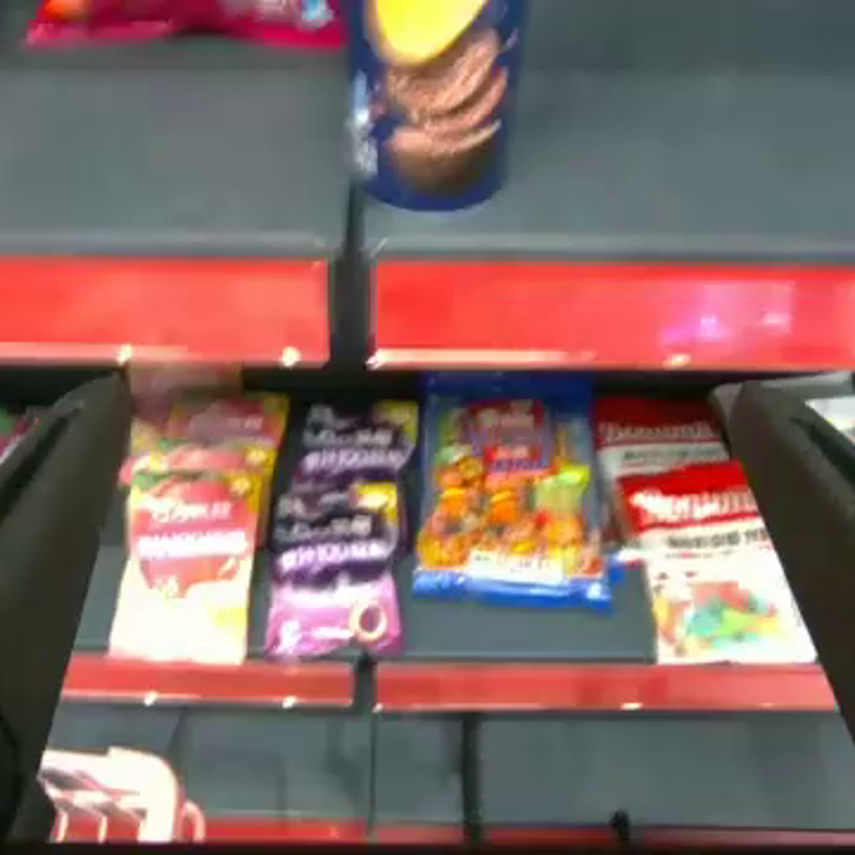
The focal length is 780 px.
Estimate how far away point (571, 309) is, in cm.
29.6
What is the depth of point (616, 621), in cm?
63.8
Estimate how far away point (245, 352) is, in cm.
30.6
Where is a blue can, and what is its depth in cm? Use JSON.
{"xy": [435, 108], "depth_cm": 27.0}
